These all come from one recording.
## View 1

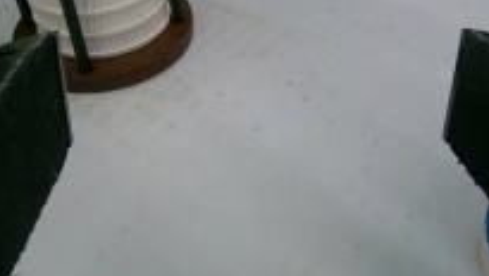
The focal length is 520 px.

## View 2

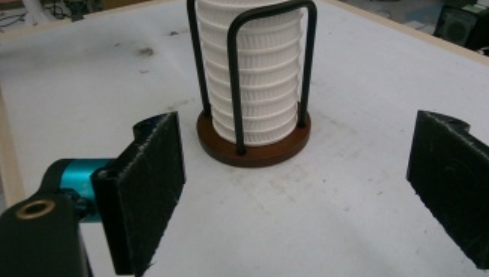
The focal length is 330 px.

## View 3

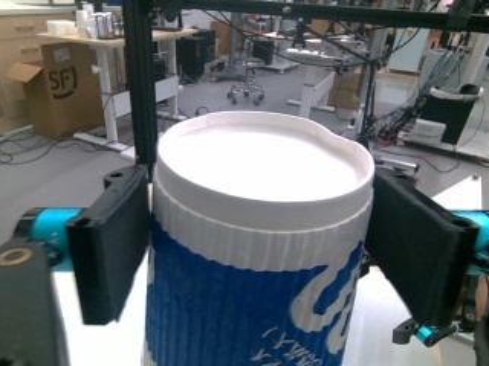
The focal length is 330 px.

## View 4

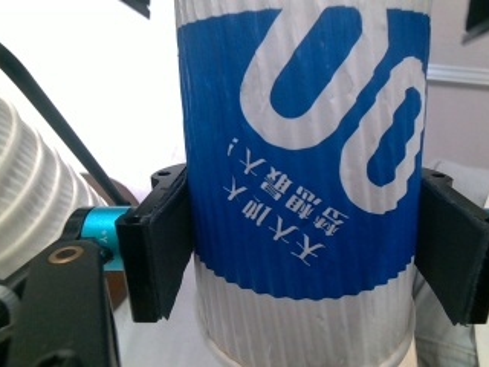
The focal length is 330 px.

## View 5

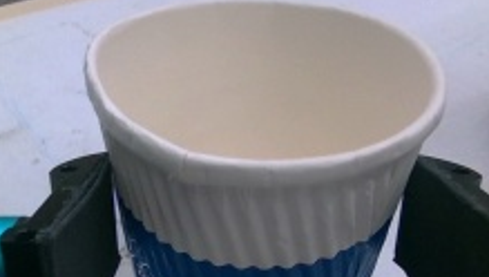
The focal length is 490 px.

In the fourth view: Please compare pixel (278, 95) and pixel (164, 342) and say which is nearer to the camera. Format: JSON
{"answer": "pixel (278, 95)"}

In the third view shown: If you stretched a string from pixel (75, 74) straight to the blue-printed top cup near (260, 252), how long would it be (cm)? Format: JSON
{"answer_cm": 264.4}

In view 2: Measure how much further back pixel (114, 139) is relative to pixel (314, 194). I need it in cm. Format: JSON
{"answer_cm": 6.6}

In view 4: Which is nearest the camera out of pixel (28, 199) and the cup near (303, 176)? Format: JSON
{"answer": "cup near (303, 176)"}

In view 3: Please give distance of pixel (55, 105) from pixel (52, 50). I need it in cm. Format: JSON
{"answer_cm": 36.4}

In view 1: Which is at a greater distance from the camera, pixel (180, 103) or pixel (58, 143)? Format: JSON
{"answer": "pixel (180, 103)"}

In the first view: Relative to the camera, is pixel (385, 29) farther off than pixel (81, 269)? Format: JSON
{"answer": true}

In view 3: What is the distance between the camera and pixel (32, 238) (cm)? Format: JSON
{"answer_cm": 7.5}

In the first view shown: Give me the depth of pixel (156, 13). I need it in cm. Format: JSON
{"answer_cm": 27.9}

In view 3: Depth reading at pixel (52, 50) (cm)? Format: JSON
{"answer_cm": 210.1}

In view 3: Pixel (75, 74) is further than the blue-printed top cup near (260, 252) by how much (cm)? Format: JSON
{"answer_cm": 221.4}

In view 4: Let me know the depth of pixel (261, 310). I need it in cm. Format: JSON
{"answer_cm": 7.4}

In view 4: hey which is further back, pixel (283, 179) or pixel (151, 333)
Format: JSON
{"answer": "pixel (151, 333)"}

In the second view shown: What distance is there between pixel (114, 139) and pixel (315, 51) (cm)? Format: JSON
{"answer_cm": 27.7}

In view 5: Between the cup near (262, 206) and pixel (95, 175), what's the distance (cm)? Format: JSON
{"answer_cm": 3.4}

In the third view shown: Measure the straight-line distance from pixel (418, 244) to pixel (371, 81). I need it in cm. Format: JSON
{"answer_cm": 178.2}

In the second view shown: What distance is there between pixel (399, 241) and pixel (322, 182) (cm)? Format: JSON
{"answer_cm": 7.3}

